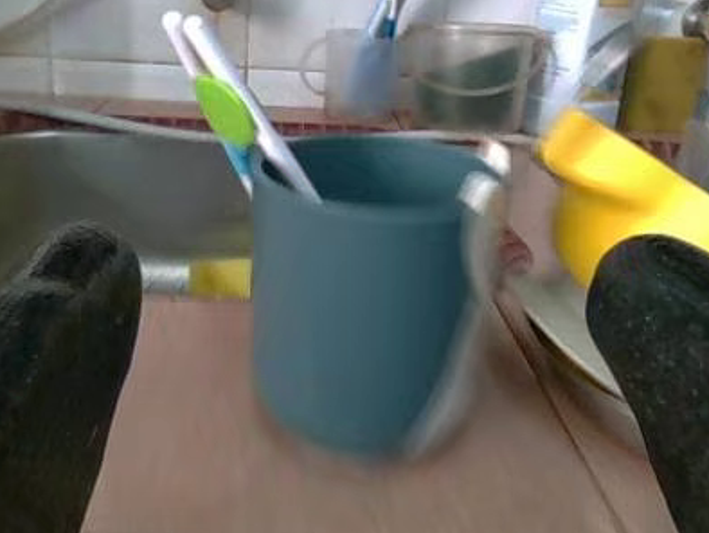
Q1. What's the depth of the blue cup at (367, 287) in this frame? Reply in plain English.
A1. Measured from the camera, the blue cup at (367, 287) is 20.9cm away.

Q2. Which is farther from the spot the photo was taken from, the point at (704, 409) or the point at (301, 18)? Reply in plain English.
A2. Of the two, the point at (704, 409) and the point at (301, 18), the farther is the point at (301, 18).

Q3. Is the point at (191, 530) further away from the camera than the point at (670, 83)?
A3. no

Q4. camera to the point at (296, 27) longer than camera to the point at (567, 344)?
A4. yes

Q5. Tell me how far into the scene the point at (310, 337) sits, measured from the camera. Reply in plain English.
A5. In camera coordinates, the point at (310, 337) has a depth of 22.5cm.

